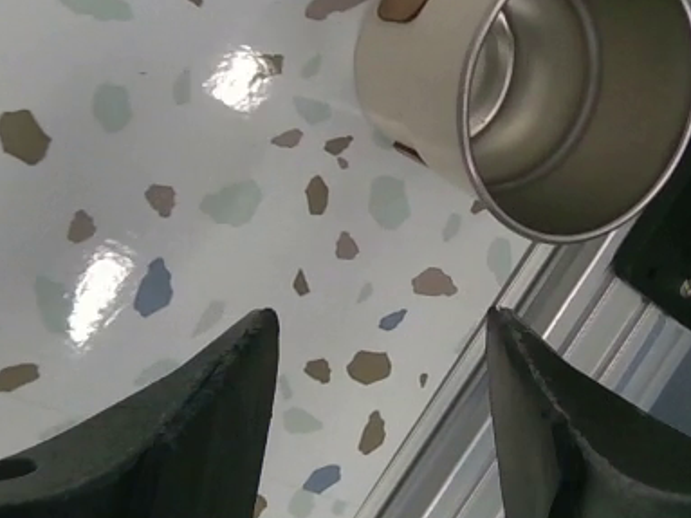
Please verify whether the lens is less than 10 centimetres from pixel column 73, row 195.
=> No.
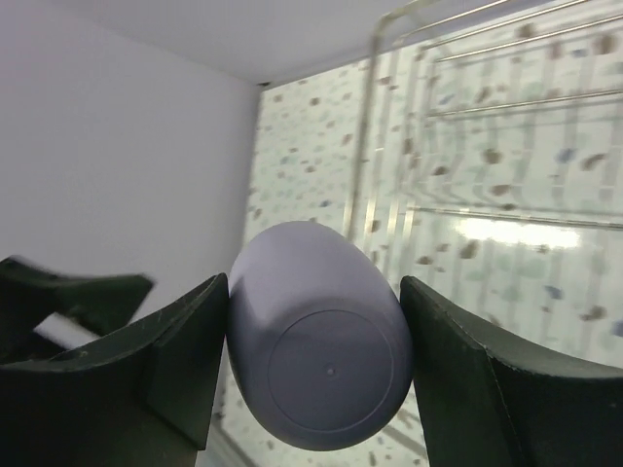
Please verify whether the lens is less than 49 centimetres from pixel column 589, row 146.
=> Yes.
